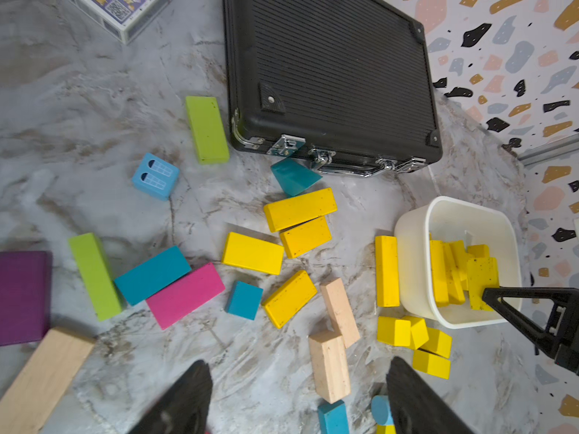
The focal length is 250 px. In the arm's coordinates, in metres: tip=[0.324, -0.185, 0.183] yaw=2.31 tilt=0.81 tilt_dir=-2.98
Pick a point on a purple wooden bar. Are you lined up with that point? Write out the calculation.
Purple wooden bar: at (17, 321)
Where the gripper would land, going straight down: (212, 316)
Error right in the picture ≈ -0.131 m
Error up in the picture ≈ 0.007 m (measured parallel to the ground, though from here the point appears below the landing spot)
Picture right, in the arm's axes = (cos(yaw), sin(yaw)) = (cos(2.31), sin(2.31)) = (-0.674, 0.739)
Picture up, in the arm's axes = (-sin(yaw), cos(yaw)) = (-0.739, -0.674)
Move = error right × picture right + error up × picture up = -0.131 × (-0.674, 0.739) + 0.007 × (-0.739, -0.674) = (0.083, -0.102) m
Goal = tip + move = (0.324, -0.185) + (0.083, -0.102) = (0.407, -0.287) m
Distance to move = √(0.083² + (-0.102)²) = 0.132 m
Lined up (within 0.02 m)? 0.132 ≥ 0.02, so no
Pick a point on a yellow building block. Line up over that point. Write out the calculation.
Yellow building block: at (288, 212)
Where the gripper would land, going straight down: (212, 316)
Error right in the picture ≈ 0.073 m
Error up in the picture ≈ 0.100 m
Picture right, in the arm's axes = (cos(yaw), sin(yaw)) = (cos(2.31), sin(2.31)) = (-0.674, 0.739)
Picture up, in the arm's axes = (-sin(yaw), cos(yaw)) = (-0.739, -0.674)
Move = error right × picture right + error up × picture up = 0.073 × (-0.674, 0.739) + 0.100 × (-0.739, -0.674) = (-0.123, -0.013) m
Goal = tip + move = (0.324, -0.185) + (-0.123, -0.013) = (0.201, -0.198) m
Distance to move = √((-0.123)² + (-0.013)²) = 0.124 m
Lined up before moving (within 0.02 m)? 0.124 ≥ 0.02, so no
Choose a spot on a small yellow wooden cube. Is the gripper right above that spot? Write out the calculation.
Small yellow wooden cube: at (393, 327)
Where the gripper would land, going straight down: (212, 316)
Error right in the picture ≈ 0.216 m
Error up in the picture ≈ -0.025 m
Picture right, in the arm's axes = (cos(yaw), sin(yaw)) = (cos(2.31), sin(2.31)) = (-0.674, 0.739)
Picture up, in the arm's axes = (-sin(yaw), cos(yaw)) = (-0.739, -0.674)
Move = error right × picture right + error up × picture up = 0.216 × (-0.674, 0.739) + (-0.025) × (-0.739, -0.674) = (-0.127, 0.176) m
Goal = tip + move = (0.324, -0.185) + (-0.127, 0.176) = (0.197, -0.009) m
Distance to move = √((-0.127)² + 0.176²) = 0.217 m
Lined up (within 0.02 m)? 0.217 ≥ 0.02, so no
